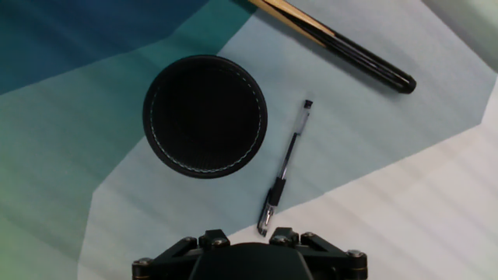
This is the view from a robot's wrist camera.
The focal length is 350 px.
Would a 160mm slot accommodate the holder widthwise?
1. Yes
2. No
1
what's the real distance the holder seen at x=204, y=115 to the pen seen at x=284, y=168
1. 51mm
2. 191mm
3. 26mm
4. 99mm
4
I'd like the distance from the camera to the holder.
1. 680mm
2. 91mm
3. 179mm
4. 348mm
4
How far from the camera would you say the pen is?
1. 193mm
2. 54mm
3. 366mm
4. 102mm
3
